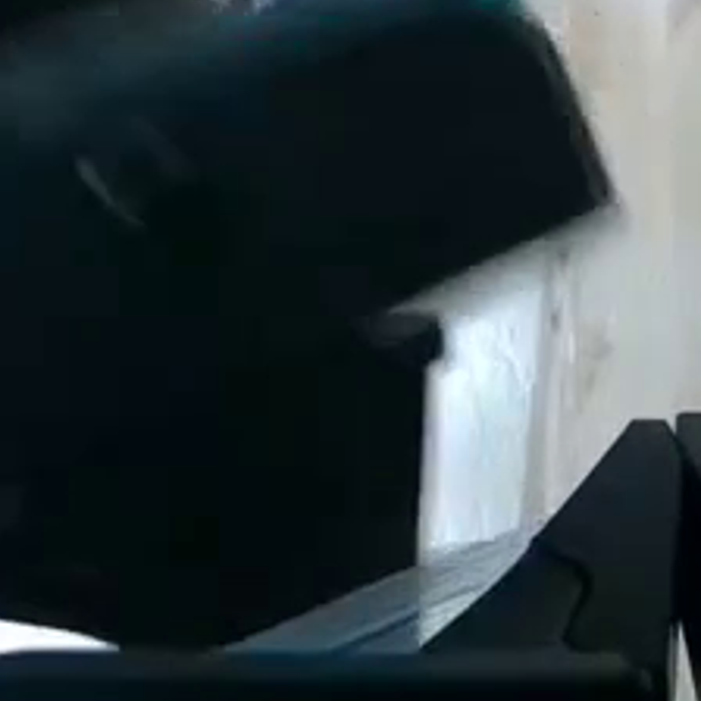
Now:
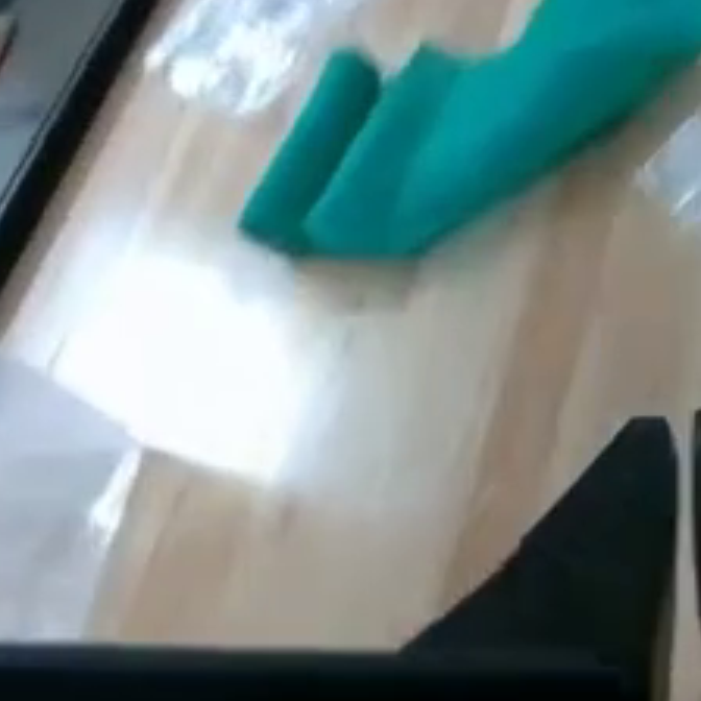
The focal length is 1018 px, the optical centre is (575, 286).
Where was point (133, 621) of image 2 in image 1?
out of view
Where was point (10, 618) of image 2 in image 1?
out of view
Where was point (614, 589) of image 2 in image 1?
on the gripper
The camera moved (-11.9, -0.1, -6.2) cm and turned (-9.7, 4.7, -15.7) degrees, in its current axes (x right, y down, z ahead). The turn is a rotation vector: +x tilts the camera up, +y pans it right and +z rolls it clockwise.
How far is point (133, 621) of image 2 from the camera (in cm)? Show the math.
Match in image 1: out of view, so can't triangulate
Depth by eye ≈ 40.3 cm
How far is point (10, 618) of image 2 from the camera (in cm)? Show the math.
Match in image 1: out of view, so can't triangulate
Depth by eye ≈ 39.5 cm
